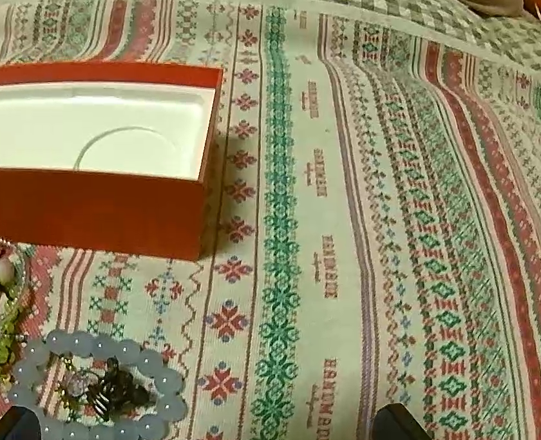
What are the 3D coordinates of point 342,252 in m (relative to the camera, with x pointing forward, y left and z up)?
(0.209, -0.039, -0.017)

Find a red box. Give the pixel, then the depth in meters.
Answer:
(58, 201), 0.158 meters

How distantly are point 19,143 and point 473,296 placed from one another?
0.874ft

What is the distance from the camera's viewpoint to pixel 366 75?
32.2cm

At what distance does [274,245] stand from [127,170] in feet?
0.277

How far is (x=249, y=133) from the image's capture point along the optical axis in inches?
10.32

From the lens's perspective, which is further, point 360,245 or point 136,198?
point 360,245

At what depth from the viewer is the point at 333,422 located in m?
0.156

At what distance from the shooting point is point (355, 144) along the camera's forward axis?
265 millimetres

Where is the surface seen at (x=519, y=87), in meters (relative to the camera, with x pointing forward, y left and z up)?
(0.375, -0.288, 0.163)

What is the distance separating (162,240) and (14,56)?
0.271 m

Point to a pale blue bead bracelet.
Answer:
(96,390)

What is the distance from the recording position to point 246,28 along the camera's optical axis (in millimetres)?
343

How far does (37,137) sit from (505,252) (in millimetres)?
293

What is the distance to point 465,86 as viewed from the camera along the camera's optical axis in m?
0.373

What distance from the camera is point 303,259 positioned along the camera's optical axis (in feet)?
0.675

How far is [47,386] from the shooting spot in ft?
0.469

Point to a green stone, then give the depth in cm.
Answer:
(4, 350), 14.5 cm

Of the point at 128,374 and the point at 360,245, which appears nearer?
the point at 128,374

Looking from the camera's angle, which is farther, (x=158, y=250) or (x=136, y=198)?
(x=158, y=250)
